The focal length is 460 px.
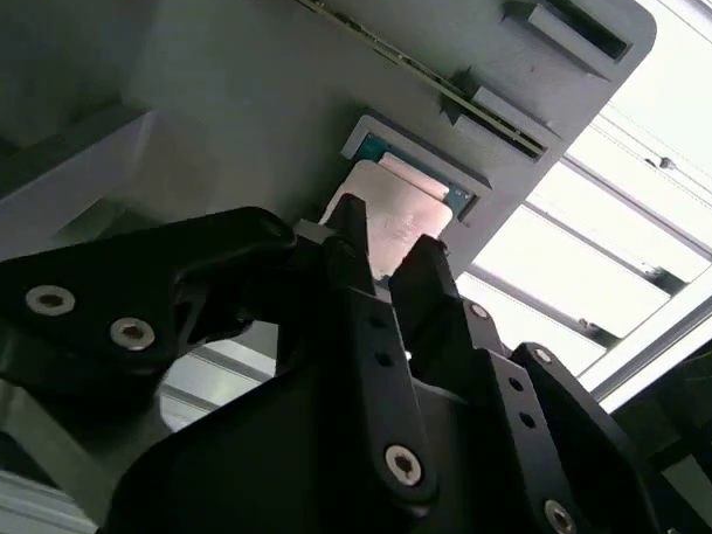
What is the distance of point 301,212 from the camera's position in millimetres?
194

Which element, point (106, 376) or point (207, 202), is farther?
point (207, 202)

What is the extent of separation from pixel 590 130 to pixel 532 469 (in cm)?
15.0

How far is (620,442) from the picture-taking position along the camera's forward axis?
3.69 inches

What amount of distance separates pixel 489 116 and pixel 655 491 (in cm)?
10.7

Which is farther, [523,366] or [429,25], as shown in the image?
[429,25]

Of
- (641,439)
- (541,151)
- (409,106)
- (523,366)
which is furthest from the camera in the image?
(641,439)

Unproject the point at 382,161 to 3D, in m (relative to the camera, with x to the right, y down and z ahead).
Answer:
(0.010, -0.038, 0.167)

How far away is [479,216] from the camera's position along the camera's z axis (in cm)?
18.9

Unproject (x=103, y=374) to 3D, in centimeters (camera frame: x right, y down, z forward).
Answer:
(-3.4, 1.5, 6.2)

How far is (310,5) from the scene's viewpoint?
140 mm

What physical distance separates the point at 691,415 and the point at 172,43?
5.093 ft

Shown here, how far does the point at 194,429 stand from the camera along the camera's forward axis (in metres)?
0.063

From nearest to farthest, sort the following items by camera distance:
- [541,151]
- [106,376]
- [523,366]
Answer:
[106,376], [523,366], [541,151]

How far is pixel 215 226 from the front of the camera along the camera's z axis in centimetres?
10.1

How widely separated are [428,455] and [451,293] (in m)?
0.064

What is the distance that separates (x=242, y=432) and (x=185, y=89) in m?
0.145

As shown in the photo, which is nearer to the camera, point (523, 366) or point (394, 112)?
point (523, 366)

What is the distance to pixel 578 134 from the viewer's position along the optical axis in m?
0.171

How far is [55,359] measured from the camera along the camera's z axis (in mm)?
60

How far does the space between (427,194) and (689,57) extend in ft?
0.343

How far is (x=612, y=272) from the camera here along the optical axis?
0.212 metres

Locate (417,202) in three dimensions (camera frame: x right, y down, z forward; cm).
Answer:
(2.3, -2.4, 17.4)
